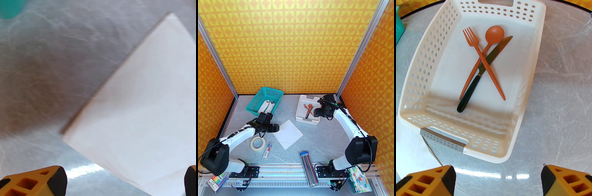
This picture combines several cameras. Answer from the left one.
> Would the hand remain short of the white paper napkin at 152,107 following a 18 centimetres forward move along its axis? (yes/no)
no
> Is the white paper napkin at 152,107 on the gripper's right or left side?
right
